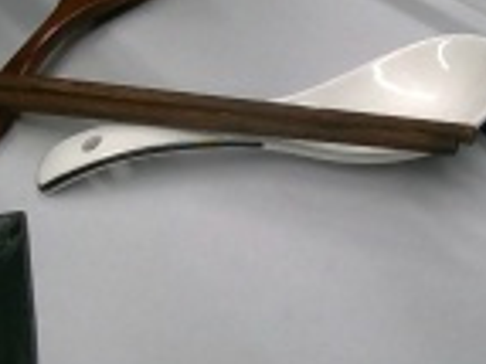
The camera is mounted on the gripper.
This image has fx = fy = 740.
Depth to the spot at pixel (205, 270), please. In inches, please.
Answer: About 7.4 in from the camera.
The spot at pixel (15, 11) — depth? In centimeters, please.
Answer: About 29.0 cm.
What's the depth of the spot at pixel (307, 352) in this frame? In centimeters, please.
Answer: 16.6 cm, roughly.
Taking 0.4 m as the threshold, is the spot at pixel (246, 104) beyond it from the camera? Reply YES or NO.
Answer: NO.
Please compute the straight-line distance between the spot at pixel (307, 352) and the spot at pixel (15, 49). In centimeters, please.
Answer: Roughly 16.7 cm.
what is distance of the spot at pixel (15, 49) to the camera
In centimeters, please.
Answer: About 27.3 cm.
